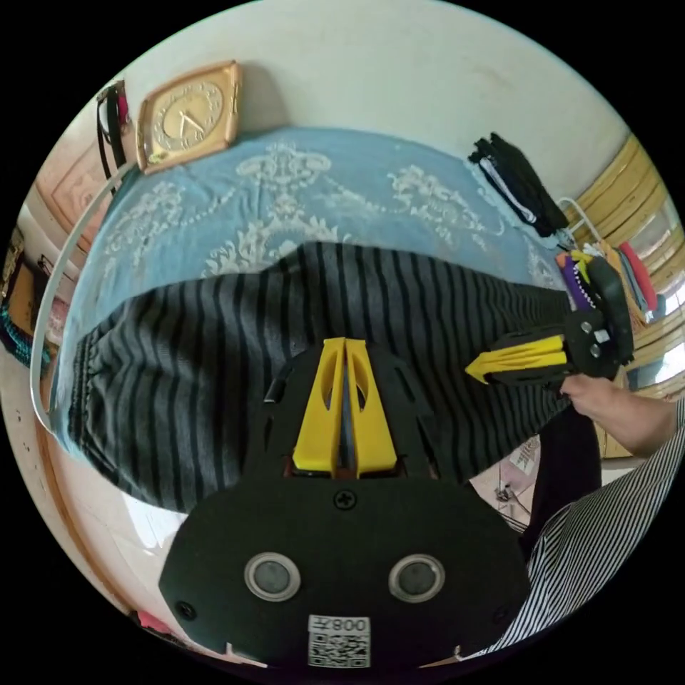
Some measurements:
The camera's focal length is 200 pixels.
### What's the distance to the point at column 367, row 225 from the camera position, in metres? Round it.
0.35 m

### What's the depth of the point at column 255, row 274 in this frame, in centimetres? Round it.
26 cm

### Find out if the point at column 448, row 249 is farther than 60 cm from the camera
no

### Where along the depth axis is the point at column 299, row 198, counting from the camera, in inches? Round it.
13 in

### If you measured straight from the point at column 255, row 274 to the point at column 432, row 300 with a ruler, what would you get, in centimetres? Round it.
26 cm

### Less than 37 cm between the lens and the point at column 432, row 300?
yes

